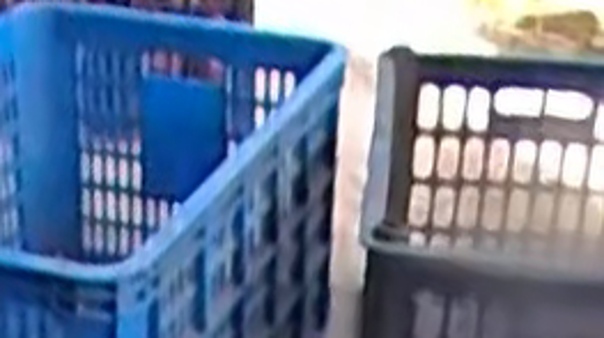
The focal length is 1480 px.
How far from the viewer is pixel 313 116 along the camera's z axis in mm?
1360

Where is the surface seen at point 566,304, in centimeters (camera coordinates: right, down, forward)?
(21.7, 11.2, 123.5)

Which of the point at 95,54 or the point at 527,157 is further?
the point at 527,157

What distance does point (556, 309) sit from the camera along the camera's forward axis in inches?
48.65

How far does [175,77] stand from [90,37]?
0.128 m

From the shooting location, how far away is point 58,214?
1532 millimetres

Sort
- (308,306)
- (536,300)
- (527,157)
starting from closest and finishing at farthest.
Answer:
(536,300) → (308,306) → (527,157)

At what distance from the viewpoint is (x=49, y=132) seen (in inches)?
59.12

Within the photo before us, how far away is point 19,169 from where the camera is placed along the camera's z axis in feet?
4.876

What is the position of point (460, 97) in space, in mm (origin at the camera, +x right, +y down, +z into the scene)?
(160, -72, 1502)

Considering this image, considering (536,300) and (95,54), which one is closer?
(536,300)

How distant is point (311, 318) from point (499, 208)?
33.3cm

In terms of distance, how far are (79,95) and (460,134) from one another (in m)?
0.399

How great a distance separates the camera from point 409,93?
4.926 ft

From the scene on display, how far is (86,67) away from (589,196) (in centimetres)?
57.8

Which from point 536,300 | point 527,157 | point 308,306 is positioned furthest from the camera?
point 527,157

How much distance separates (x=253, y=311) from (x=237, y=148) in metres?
0.265

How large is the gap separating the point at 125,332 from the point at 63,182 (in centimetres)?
55.1

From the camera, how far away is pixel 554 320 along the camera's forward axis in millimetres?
1242

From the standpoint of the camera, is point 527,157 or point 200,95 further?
point 527,157

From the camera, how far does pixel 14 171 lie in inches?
58.33

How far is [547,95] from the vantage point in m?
1.530

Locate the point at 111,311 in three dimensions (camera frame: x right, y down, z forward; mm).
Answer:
(-129, 97, 997)
